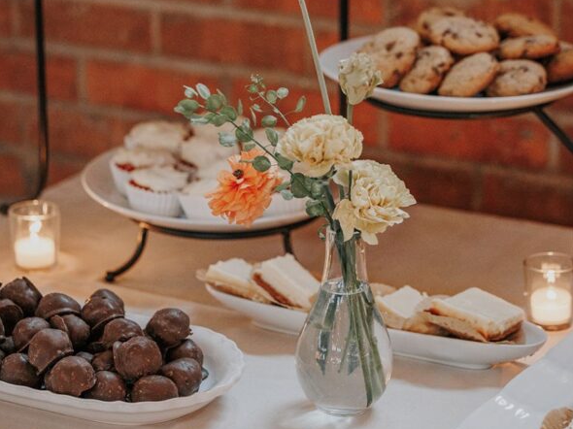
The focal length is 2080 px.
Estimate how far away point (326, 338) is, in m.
1.692
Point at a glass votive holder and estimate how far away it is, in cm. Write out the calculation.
Position in the image: (550, 288)
Edge pixels: (548, 251), (553, 328)
Span in pixels = sqrt((553 - 548)^2 + (328 - 251)^2) = 77 px
Actual span ≈ 7.2 cm
Distance from the camera = focal length * actual span / span in pixels = 2080 * 7.2 / 77 = 194.5 cm
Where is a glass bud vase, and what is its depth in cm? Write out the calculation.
Position in the image: (345, 335)
Edge pixels: (341, 233), (343, 413)
Span in pixels = sqrt((343 - 341)^2 + (413 - 233)^2) = 180 px
Actual span ≈ 14.8 cm
Distance from the camera = focal length * actual span / span in pixels = 2080 * 14.8 / 180 = 171.0 cm
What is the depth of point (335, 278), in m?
1.699
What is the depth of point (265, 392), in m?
1.760
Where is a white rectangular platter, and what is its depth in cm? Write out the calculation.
Position in the image: (398, 337)
Edge pixels: (207, 288), (541, 346)
Span in pixels = sqrt((541 - 207)^2 + (346 - 288)^2) = 339 px
Actual span ≈ 29.5 cm
Distance from the camera = focal length * actual span / span in pixels = 2080 * 29.5 / 339 = 181.0 cm
